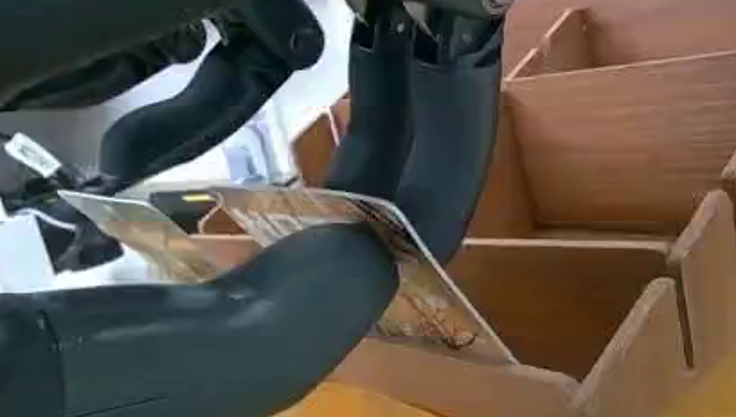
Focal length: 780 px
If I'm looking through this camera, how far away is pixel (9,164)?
20.9 inches
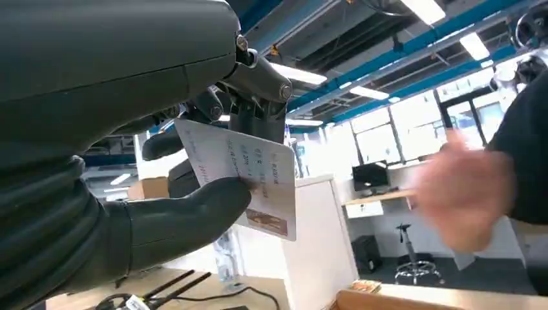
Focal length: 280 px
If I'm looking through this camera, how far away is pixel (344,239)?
23.7 inches
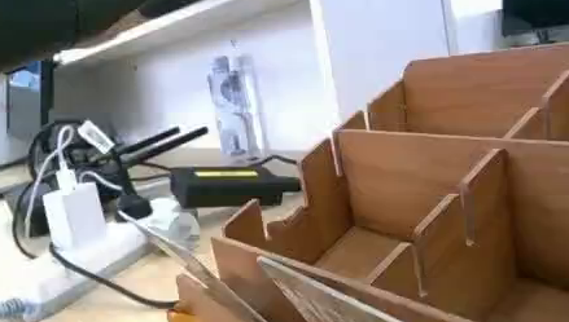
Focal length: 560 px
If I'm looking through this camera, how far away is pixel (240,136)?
38.1 inches
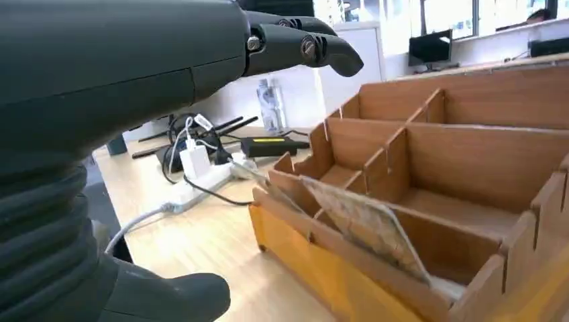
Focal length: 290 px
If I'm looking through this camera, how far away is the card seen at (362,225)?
4.9 inches
